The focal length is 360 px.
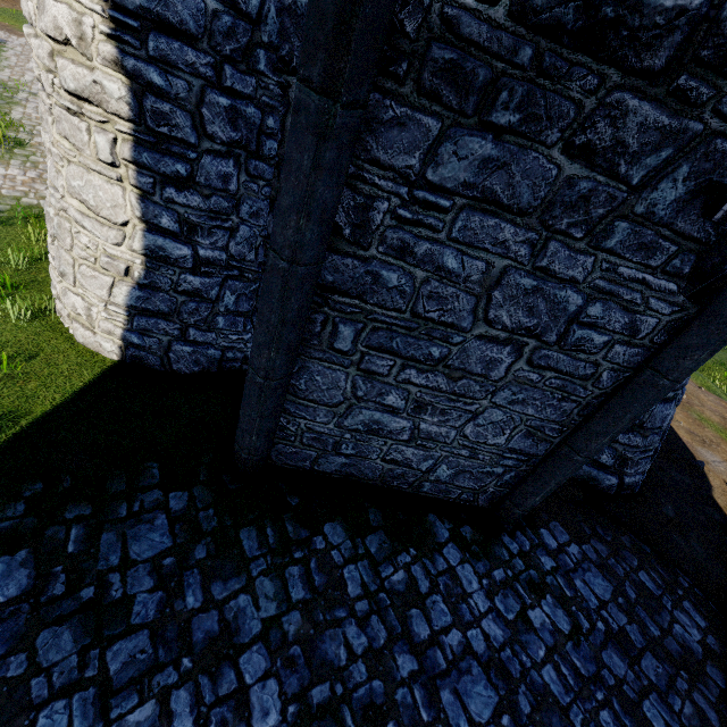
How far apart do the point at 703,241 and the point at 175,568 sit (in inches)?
229

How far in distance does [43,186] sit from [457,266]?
35.0ft

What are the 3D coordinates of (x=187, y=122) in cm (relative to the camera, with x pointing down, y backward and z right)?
(-275, -414, -200)

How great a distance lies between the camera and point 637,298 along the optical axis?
11.2 feet

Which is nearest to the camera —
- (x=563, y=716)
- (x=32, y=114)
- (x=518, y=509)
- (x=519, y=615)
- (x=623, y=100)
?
(x=623, y=100)

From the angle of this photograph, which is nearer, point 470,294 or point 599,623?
point 470,294

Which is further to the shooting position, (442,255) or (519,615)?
(519,615)

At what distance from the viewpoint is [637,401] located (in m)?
3.98

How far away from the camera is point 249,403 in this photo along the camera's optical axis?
13.5 feet

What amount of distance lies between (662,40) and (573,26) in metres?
0.51

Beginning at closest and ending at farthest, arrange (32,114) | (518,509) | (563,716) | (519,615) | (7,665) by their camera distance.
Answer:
(7,665)
(563,716)
(519,615)
(518,509)
(32,114)

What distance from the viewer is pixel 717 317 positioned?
133 inches

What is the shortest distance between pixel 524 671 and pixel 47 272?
9503 mm

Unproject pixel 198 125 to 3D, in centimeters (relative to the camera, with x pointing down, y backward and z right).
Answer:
(-277, -423, -192)

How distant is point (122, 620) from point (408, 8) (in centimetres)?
526

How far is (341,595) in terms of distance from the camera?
13.8 feet

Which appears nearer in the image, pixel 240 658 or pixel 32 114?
pixel 240 658

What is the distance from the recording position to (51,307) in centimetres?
597

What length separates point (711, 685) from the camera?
4828 millimetres

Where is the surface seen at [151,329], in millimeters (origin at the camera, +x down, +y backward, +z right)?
(-501, -5438, -3169)

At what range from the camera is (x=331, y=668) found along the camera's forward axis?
3678 millimetres

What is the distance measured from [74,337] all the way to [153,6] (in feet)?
14.7

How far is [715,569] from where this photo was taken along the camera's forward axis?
641 centimetres
